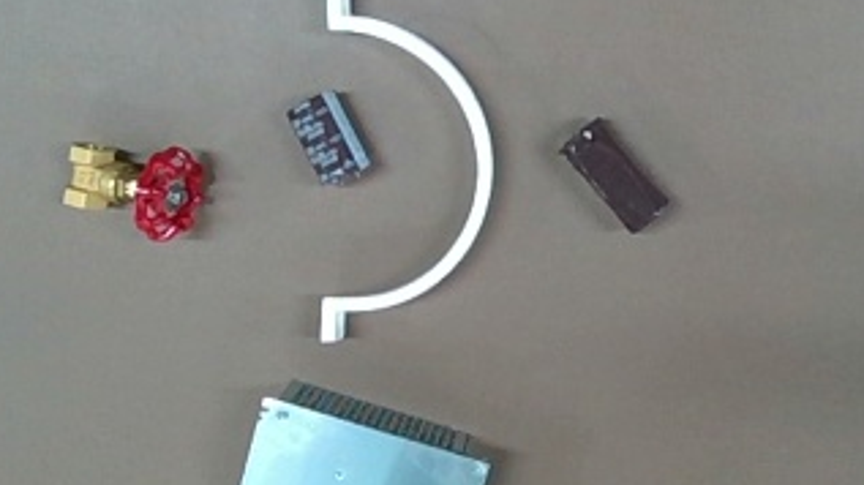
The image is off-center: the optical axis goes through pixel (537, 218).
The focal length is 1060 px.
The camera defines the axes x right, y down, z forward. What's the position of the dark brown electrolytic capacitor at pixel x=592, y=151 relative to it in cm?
(3.0, -3.7, 57.8)
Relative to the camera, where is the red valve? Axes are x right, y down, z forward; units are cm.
(-19.8, -1.4, 56.5)
